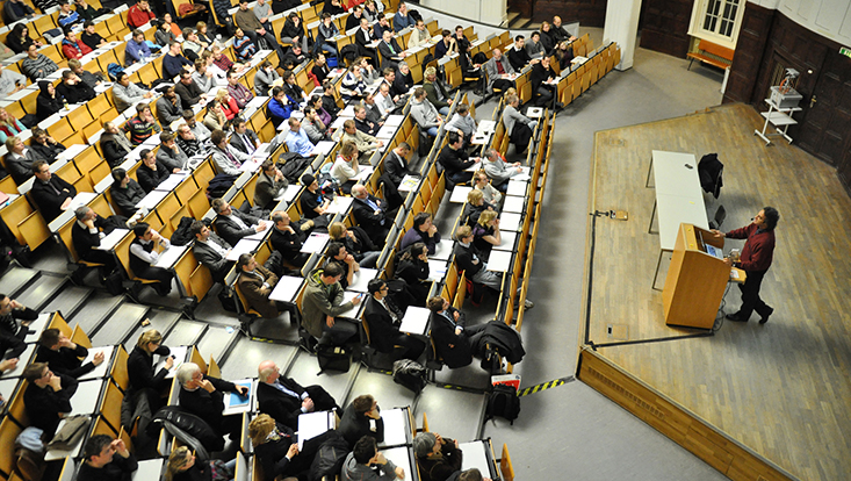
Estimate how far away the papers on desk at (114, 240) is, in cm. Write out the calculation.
Opposite edges: (96, 248), (129, 230)
Real size ≈ 40.6 cm
Apparent size = sqrt((129 - 96)^2 + (248 - 230)^2) = 38 px
Focal length ≈ 570 px
Depth = focal length * real size / apparent size = 570 * 40.6 / 38 = 609.0 cm
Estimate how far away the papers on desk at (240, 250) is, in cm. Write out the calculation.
Opposite edges: (225, 258), (259, 240)
Real size ≈ 41.2 cm
Apparent size = sqrt((259 - 225)^2 + (258 - 240)^2) = 38 px
Depth = focal length * real size / apparent size = 570 * 41.2 / 38 = 618.0 cm
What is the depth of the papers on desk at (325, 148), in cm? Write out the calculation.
Opposite edges: (313, 147), (333, 147)
Real size ≈ 28.3 cm
Apparent size = 333 - 313 = 20 px
Depth = focal length * real size / apparent size = 570 * 28.3 / 20 = 806.5 cm
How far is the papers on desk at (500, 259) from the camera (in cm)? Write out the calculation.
Opposite edges: (488, 259), (510, 262)
Real size ≈ 24.9 cm
Apparent size = sqrt((510 - 488)^2 + (262 - 259)^2) = 22 px
Depth = focal length * real size / apparent size = 570 * 24.9 / 22 = 645.1 cm
